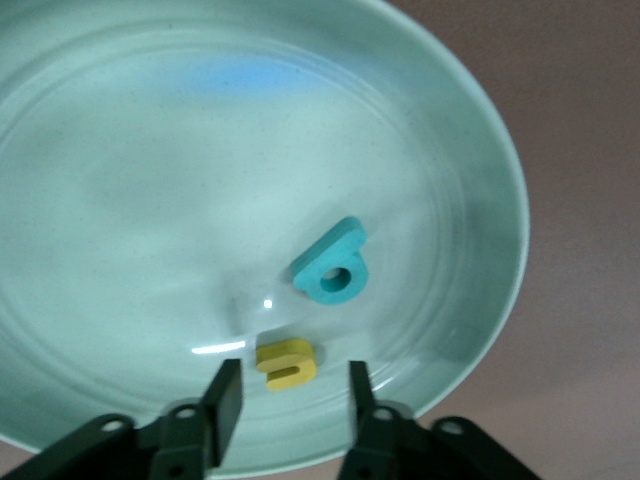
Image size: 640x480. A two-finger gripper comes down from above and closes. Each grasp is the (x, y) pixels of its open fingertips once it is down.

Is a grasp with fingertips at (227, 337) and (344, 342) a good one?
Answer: No

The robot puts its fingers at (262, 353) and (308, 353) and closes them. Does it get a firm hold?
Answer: No

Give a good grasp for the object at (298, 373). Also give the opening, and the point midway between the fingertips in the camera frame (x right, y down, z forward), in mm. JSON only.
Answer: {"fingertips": [[236, 375], [338, 345]], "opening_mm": 46, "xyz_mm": [-15, 52, 168]}

